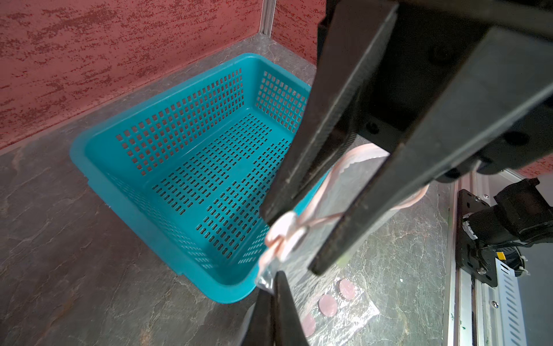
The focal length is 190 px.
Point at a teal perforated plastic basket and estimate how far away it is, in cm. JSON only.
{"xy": [179, 162], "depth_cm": 35.3}
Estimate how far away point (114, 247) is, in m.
0.269
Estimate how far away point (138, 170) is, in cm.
30.2
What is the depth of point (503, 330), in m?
0.322
